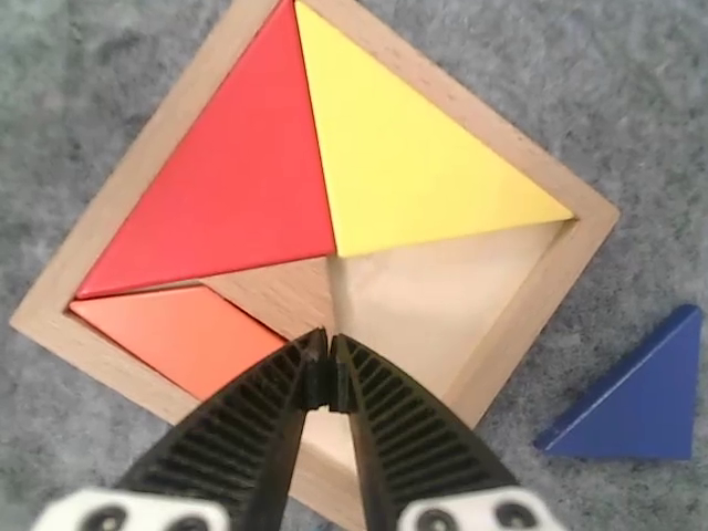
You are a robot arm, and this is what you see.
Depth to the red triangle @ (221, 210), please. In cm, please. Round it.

14 cm

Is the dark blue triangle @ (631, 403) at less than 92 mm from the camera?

no

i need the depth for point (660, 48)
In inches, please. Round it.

6 in

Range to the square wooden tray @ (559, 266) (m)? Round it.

0.15 m

